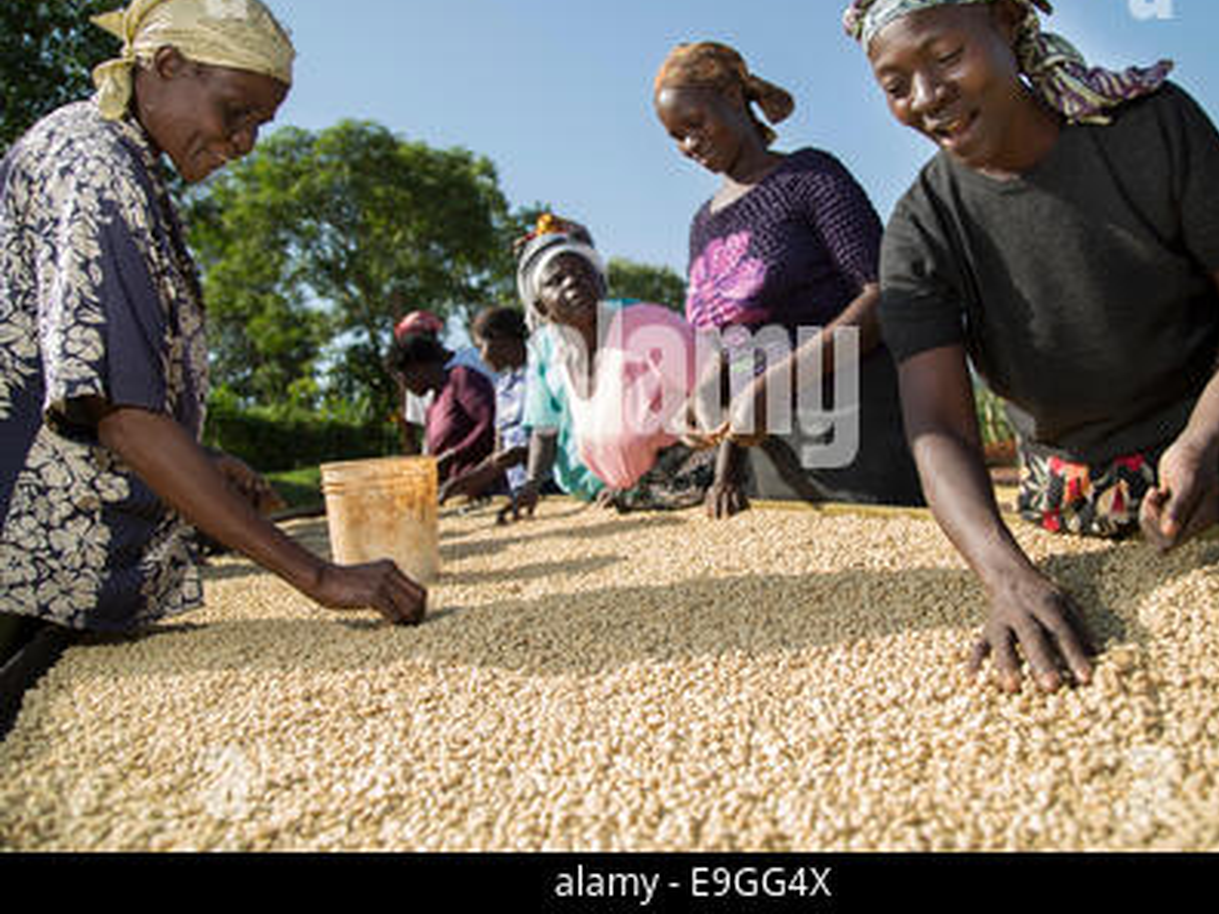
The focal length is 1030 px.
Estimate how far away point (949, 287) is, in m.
1.295
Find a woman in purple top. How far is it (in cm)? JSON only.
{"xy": [786, 284], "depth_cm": 185.0}
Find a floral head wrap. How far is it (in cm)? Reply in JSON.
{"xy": [192, 32], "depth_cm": 136.5}
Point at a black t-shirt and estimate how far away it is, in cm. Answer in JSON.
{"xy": [1082, 275], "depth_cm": 123.1}
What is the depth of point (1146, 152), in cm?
118.6
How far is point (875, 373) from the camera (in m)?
1.855
